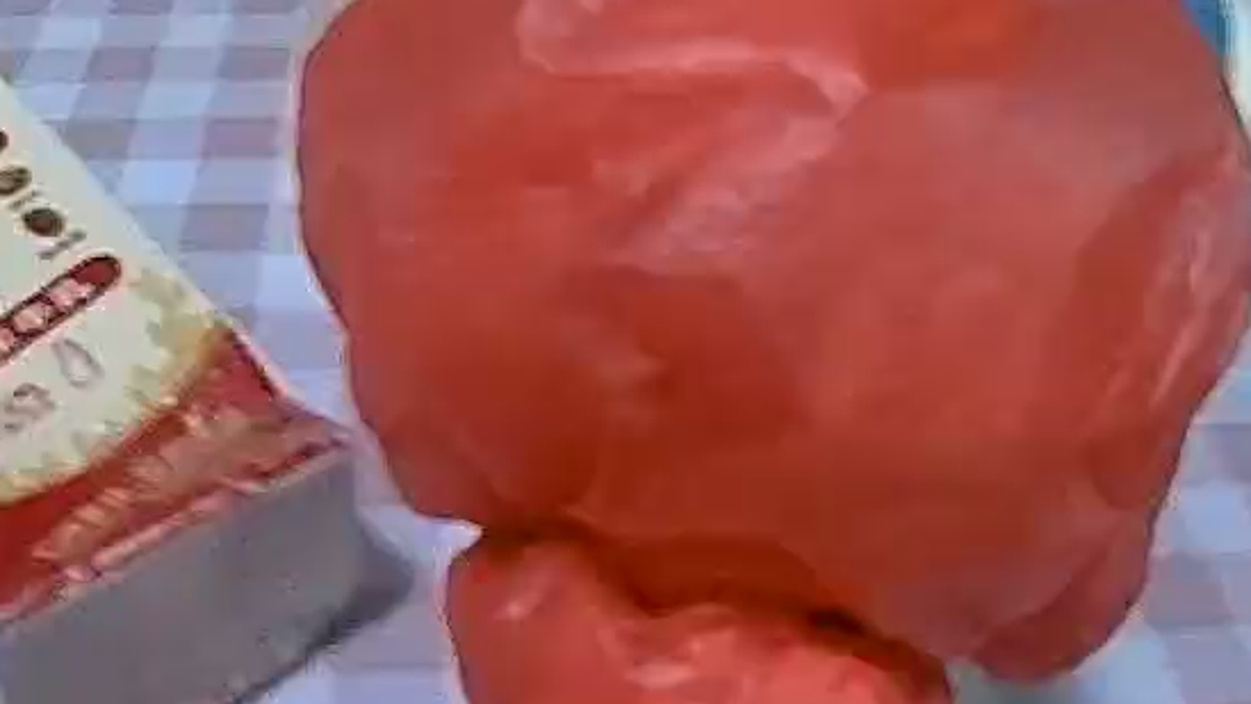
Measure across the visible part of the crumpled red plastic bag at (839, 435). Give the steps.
Actual size ≈ 6.0 cm
Opposite edges: (471, 538), (1248, 323)
Size in pixels = √((1248 - 471)² + (538 - 323)²) = 806 px
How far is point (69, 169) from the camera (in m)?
0.185
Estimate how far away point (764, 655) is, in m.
0.093
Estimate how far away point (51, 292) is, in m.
0.169
